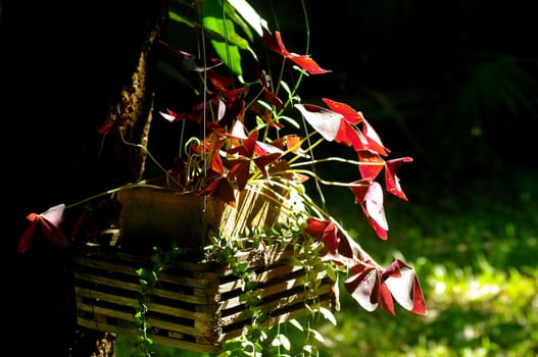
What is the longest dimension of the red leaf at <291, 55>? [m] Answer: 0.09
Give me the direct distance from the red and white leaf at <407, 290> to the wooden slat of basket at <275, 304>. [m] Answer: 0.18
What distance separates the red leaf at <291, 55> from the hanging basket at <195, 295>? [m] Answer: 0.31
